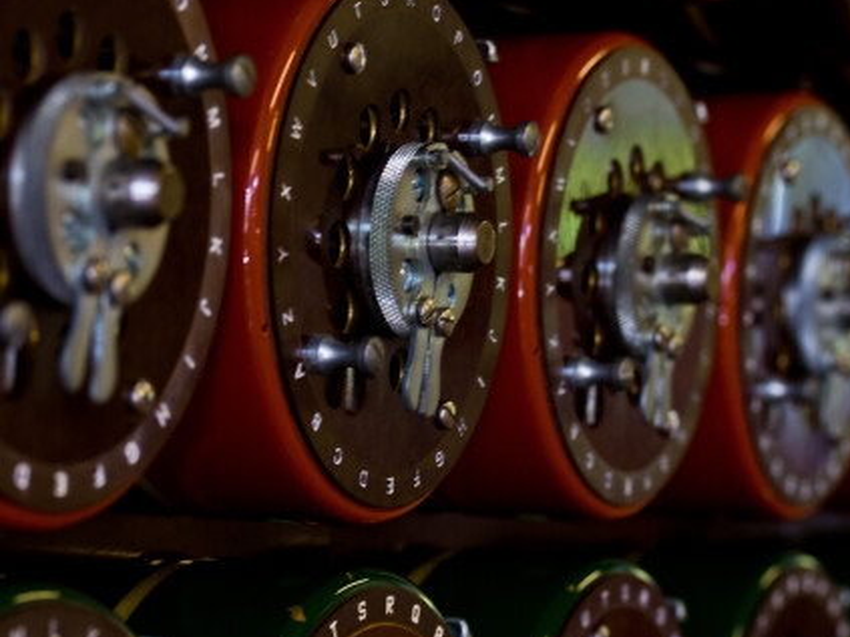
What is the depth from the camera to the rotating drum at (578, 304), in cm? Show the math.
Edge pixels: (620, 33), (562, 511)
Physical size parallel to the image plane ≈ 12.3 cm
Size in pixels = √((620 − 562)² + (511 − 33)²) = 482 px
Focal length ≈ 2980 px
Depth = focal length × physical size ÷ size in pixels = 2980 × 12.3 ÷ 482 = 76.0 cm
